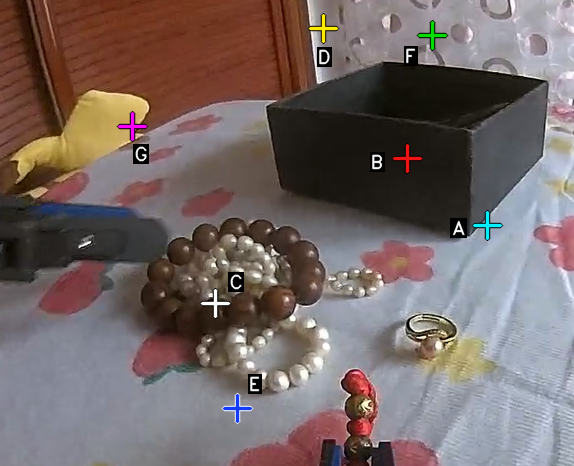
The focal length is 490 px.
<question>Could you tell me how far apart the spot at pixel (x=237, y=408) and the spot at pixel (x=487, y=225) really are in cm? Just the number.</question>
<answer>15.8</answer>
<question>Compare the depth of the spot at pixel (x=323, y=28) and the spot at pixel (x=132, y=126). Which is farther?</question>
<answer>spot at pixel (x=323, y=28)</answer>
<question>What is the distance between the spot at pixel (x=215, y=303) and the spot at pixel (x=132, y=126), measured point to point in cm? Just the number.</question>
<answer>63.2</answer>
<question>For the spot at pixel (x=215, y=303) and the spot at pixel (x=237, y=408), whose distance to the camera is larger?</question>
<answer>spot at pixel (x=215, y=303)</answer>
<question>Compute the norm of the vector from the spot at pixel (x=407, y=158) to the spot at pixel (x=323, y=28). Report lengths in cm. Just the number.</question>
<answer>227.3</answer>
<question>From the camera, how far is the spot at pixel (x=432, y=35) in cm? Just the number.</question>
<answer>199.2</answer>
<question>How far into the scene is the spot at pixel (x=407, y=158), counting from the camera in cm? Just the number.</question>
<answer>23.2</answer>
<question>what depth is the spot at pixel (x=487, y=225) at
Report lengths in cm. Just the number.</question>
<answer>24.0</answer>
